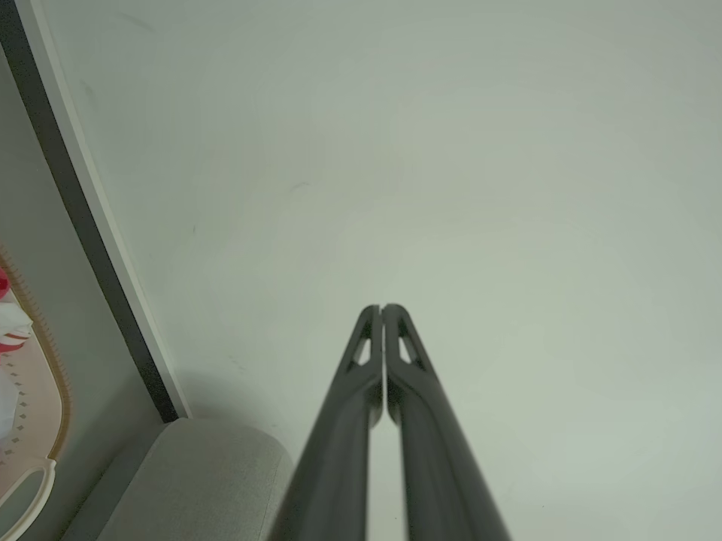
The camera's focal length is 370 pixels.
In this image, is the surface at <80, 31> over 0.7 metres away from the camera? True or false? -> False.
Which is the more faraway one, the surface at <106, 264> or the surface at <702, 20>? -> surface at <106, 264>
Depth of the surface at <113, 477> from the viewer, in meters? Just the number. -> 0.602
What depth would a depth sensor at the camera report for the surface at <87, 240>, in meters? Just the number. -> 0.619
